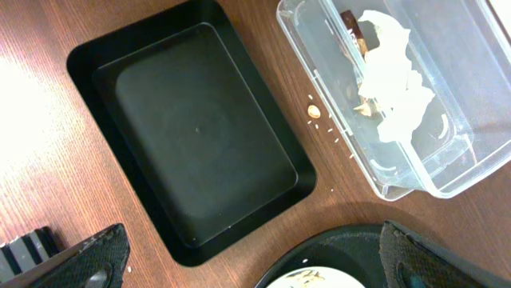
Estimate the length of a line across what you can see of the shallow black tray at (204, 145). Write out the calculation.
Actual span ≈ 28.1 cm
Edges: (136, 23), (252, 230)
Span in the image = sqrt((252 - 136)^2 + (230 - 23)^2) = 237 px
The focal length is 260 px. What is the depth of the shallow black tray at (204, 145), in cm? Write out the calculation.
Depth = focal length * actual span / span in the image = 260 * 28.1 / 237 = 30.8 cm
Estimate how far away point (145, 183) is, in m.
0.309
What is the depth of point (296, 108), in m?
0.361
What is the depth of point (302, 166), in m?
0.336
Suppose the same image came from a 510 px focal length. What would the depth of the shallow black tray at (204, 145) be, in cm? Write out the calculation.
Depth = focal length * actual span / span in the image = 510 * 28.1 / 237 = 60.5 cm
